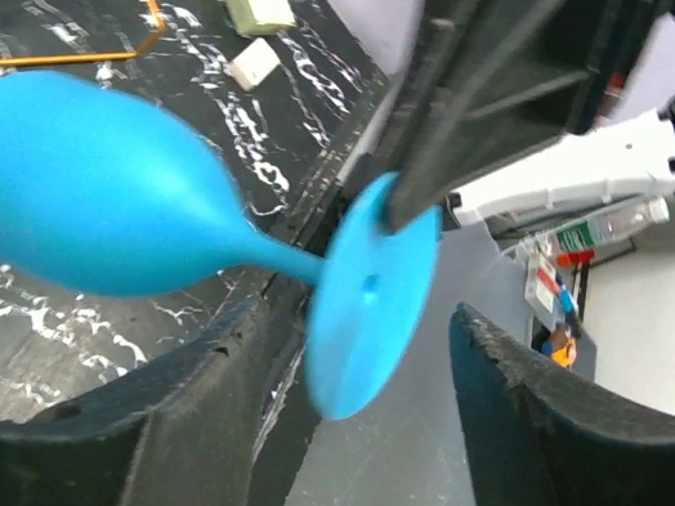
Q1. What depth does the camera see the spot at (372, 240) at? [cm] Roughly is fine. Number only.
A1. 15

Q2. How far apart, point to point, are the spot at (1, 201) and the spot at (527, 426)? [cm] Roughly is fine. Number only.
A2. 17

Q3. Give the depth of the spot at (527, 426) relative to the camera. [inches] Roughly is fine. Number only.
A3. 3

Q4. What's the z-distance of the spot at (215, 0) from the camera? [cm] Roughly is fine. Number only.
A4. 56

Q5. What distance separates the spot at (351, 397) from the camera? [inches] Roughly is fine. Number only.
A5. 6

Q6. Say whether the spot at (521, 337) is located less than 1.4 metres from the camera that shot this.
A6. Yes

